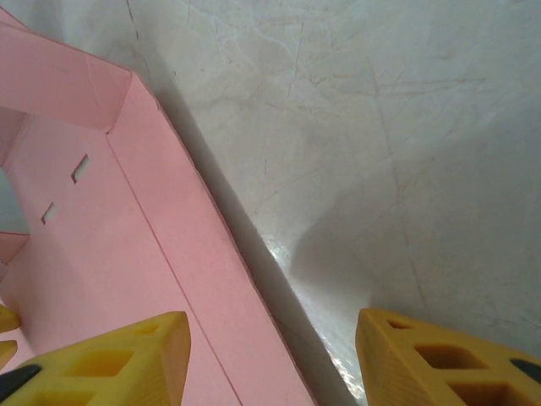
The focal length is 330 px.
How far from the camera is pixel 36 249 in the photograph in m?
0.201

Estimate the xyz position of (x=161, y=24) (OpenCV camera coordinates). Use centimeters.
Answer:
(-3.8, -6.6, 12.0)

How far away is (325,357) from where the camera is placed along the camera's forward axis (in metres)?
0.105

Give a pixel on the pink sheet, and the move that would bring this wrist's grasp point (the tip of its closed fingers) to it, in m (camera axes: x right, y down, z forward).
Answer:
(127,254), offset (-0.065, -0.012, 0.058)

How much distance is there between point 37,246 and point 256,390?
0.530 feet

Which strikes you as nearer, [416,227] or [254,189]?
[416,227]

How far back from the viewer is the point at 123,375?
0.200 feet

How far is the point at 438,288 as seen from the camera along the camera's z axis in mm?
85

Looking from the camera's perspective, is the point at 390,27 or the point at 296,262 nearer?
the point at 390,27

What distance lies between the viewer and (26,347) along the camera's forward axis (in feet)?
0.758

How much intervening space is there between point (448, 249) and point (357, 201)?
0.025 meters

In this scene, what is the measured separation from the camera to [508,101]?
0.072m

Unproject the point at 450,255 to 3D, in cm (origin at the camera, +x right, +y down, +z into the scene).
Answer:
(4.6, 1.3, 8.2)

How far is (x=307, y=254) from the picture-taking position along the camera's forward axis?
4.06 inches

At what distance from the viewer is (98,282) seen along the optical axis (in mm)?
168

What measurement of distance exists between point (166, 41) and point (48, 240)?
14.0 centimetres

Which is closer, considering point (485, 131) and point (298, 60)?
point (485, 131)

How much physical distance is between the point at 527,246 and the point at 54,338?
0.244 metres
